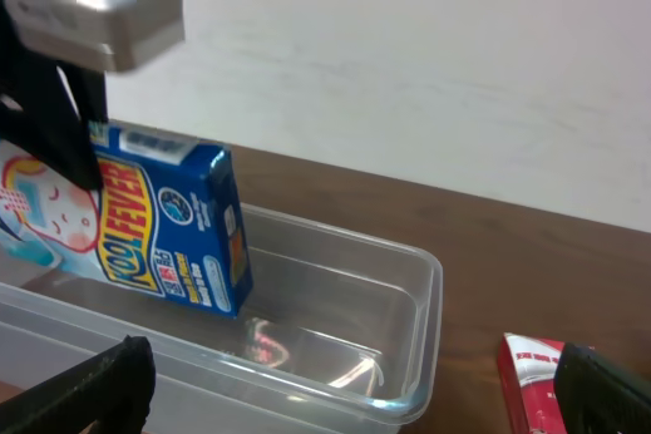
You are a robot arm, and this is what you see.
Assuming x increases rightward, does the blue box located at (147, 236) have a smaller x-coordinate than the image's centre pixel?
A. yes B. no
A. yes
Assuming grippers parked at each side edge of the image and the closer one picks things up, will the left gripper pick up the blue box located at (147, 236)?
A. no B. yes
B. yes
